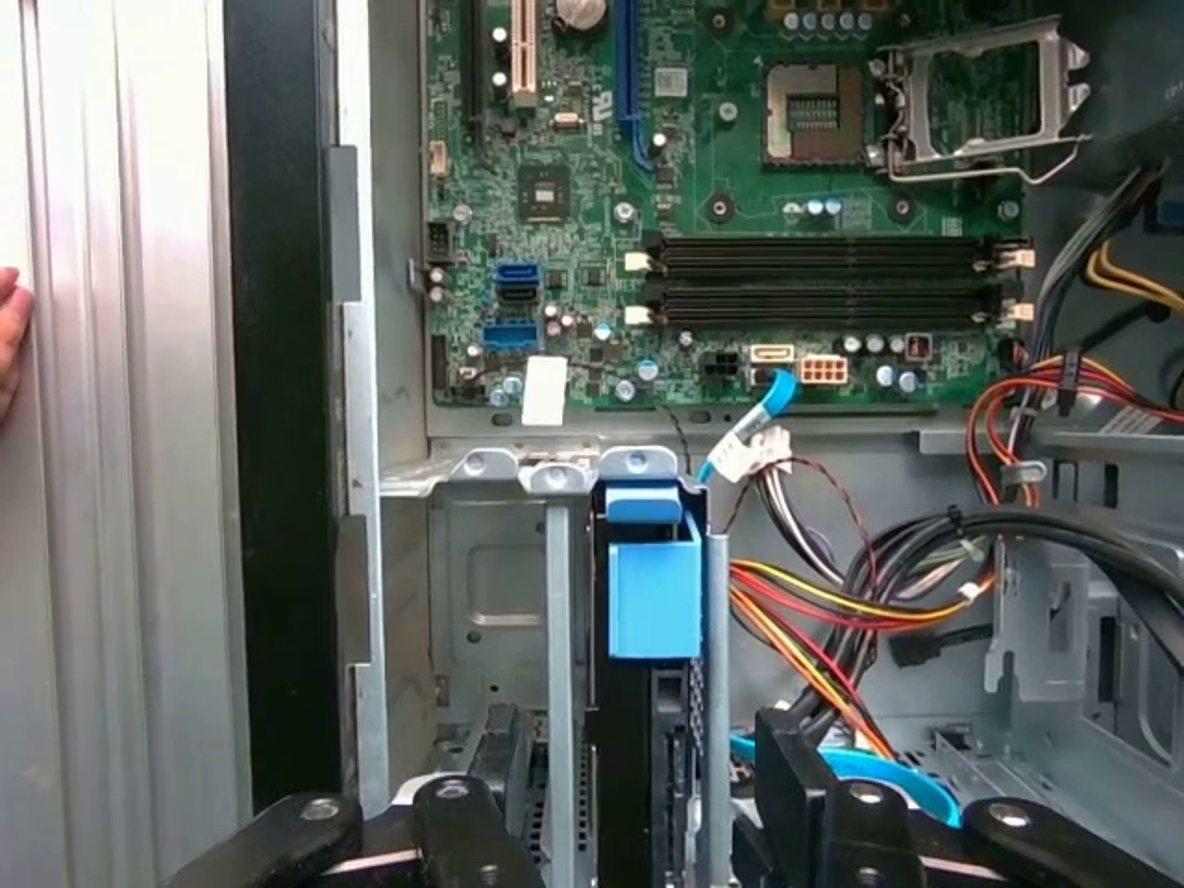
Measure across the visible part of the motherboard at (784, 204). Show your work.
Real size: about 24.2 cm
Edges: (428, 204), (1022, 204)
Size in pixels = 1022 - 428 = 594 px
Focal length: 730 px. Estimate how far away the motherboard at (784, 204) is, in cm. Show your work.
Distance from the camera = focal length * real size / size in pixels = 730 * 24.2 / 594 = 29.7 cm
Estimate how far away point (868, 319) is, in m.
0.295
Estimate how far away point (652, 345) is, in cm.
30.0
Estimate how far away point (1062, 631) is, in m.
0.264
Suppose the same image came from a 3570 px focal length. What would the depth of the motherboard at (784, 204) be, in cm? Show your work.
Distance from the camera = focal length * real size / size in pixels = 3570 * 24.2 / 594 = 145.4 cm
